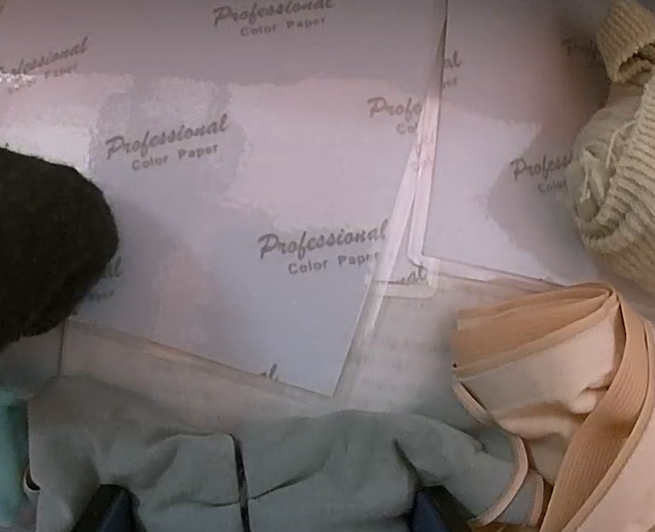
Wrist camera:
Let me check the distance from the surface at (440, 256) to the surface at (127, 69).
144 millimetres
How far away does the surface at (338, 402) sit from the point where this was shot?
194 millimetres
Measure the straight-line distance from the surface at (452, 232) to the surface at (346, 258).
44 millimetres
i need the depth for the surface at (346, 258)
197 millimetres
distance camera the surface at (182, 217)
192 millimetres
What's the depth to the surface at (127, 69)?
191 millimetres
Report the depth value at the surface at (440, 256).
200 millimetres
